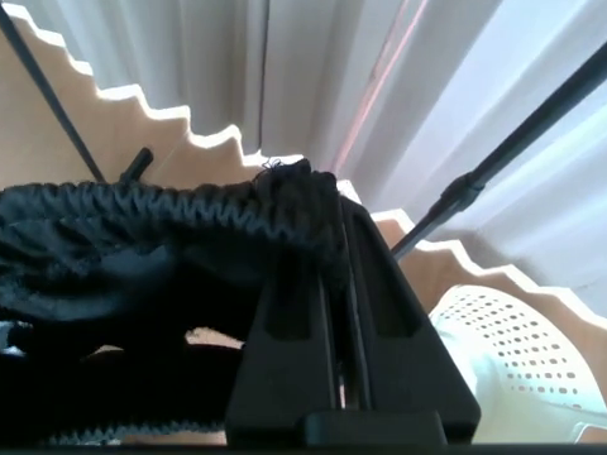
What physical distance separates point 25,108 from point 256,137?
31.84 inches

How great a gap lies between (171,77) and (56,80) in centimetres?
50.7

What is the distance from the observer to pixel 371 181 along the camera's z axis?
1.257m

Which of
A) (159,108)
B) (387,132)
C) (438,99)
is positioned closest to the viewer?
(438,99)

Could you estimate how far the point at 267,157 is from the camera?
4.417 feet

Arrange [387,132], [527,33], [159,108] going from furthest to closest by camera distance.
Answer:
[159,108] > [387,132] > [527,33]

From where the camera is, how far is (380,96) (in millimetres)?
979

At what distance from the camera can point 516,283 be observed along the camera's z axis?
135.3cm

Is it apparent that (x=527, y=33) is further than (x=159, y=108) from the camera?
No

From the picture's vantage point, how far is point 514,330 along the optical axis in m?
1.087

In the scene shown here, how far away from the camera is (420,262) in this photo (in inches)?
53.02

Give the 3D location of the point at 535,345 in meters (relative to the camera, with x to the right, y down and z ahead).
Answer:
(0.587, 0.300, 1.055)

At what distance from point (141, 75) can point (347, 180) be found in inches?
28.11

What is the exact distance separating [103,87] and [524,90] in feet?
4.205

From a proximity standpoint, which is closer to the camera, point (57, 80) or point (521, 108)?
point (521, 108)

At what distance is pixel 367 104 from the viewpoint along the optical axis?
1005 millimetres

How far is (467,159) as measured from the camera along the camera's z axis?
103.6 centimetres

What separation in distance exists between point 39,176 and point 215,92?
24.55 inches

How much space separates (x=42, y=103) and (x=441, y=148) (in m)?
1.294

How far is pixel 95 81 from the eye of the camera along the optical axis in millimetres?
1381

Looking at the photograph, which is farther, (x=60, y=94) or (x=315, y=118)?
(x=60, y=94)

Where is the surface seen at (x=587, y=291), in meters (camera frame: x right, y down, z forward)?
(0.843, 0.190, 1.240)

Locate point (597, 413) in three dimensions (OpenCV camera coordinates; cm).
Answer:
(63.8, 40.6, 90.6)
